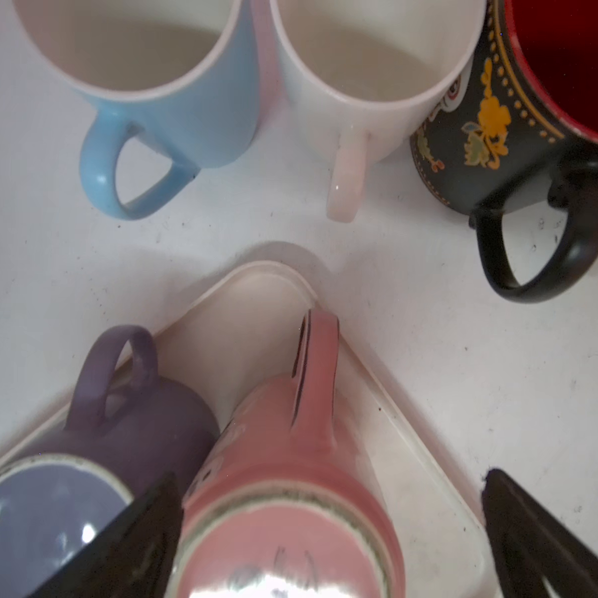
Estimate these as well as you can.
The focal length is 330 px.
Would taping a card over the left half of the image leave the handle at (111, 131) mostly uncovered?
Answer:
no
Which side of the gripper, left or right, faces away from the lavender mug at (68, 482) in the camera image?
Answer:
right
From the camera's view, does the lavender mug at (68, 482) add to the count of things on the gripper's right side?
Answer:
no
